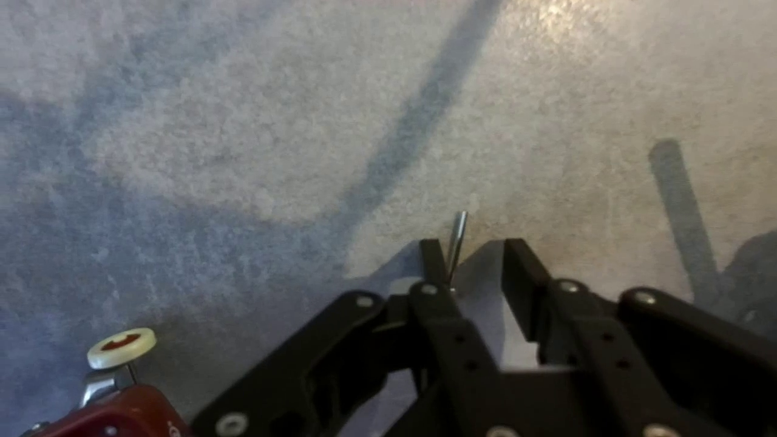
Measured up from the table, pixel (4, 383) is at 0 inches.
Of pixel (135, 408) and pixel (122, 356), pixel (135, 408) is higher.
